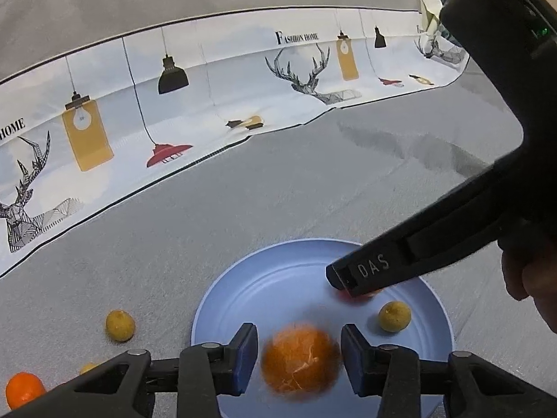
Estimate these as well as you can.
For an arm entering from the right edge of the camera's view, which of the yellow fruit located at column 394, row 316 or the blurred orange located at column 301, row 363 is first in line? The yellow fruit
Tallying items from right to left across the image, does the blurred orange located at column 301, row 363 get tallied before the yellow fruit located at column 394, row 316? No
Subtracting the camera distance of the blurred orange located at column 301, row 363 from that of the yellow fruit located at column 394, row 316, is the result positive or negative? Positive
